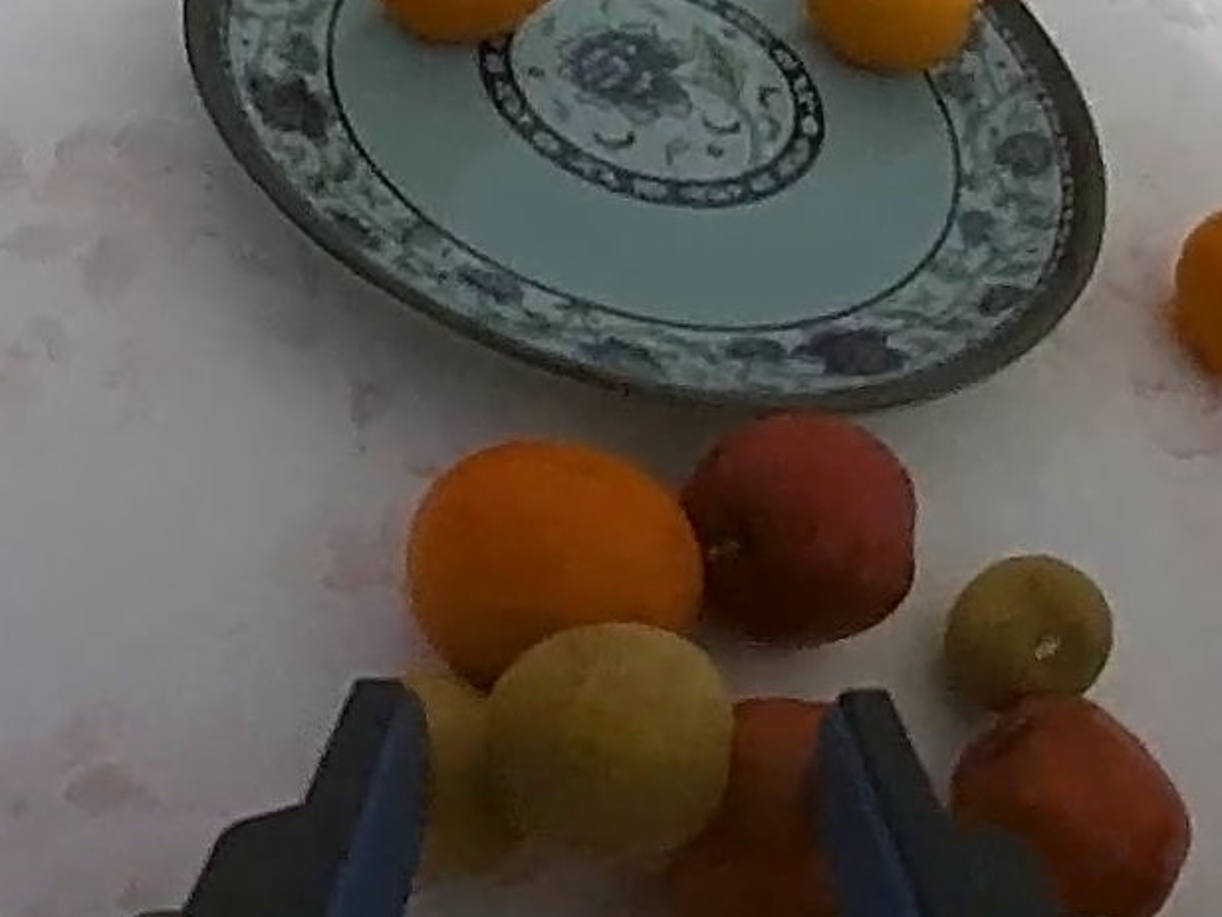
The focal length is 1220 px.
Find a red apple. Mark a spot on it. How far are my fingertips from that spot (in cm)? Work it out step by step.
Where the fingertips would meet: at (609, 725), depth ~ 13.1 cm
Red apple: at (798, 505), depth ~ 15.3 cm
Forward = object depth - fingertip depth = 15.3 - 13.1 = 2.2 cm
Right of the fingertips ~ 2.4 cm
Down from the fingertips ~ -2.2 cm
Straight-line distance = sqrt(forward**2 + right**2 + down**2) = sqrt(2.2**2 + 2.4**2 + (-2.2)**2) = 3.9 cm
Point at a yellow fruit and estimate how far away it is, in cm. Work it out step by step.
Position in the image: (600, 719)
Edge pixels: (487, 741), (729, 741)
Apparent span = 729 - 487 = 242 px
True span ~ 2.5 cm
Depth = focal length * true span / apparent span = 1220 * 2.5 / 242 = 12.6 cm
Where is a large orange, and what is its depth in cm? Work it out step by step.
Position in the image: (534, 540)
Edge pixels: (406, 588), (680, 514)
Apparent span = sqrt((680 - 406)**2 + (588 - 514)**2) = 284 px
True span ~ 3.4 cm
Depth = focal length * true span / apparent span = 1220 * 3.4 / 284 = 14.6 cm
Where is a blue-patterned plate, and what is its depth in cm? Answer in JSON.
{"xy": [655, 191], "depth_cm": 21.0}
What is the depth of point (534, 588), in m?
0.136
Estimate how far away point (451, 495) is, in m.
0.144
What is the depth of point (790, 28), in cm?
24.8
